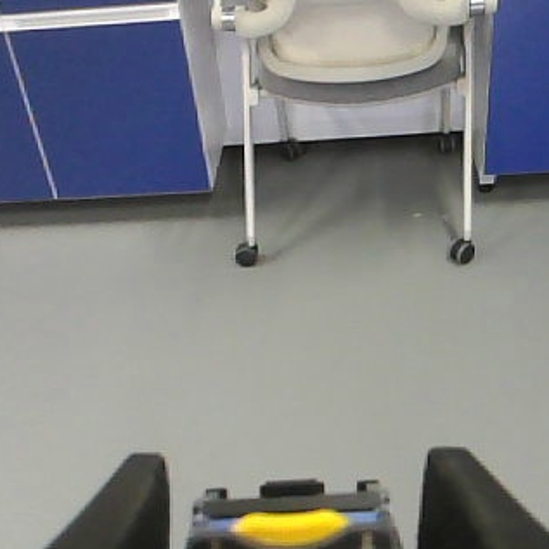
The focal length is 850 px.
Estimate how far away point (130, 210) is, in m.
2.23
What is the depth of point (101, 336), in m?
1.81
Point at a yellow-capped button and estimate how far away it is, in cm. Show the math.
Pixel: (303, 527)
Edges: (234, 532), (347, 525)
Apparent size = √((347 − 234)² + (532 − 525)²) = 113 px
Physical size ≈ 1.4 cm
Depth = focal length × physical size ÷ apparent size = 850 × 1.4 ÷ 113 = 10.5 cm
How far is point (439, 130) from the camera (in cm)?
238.2
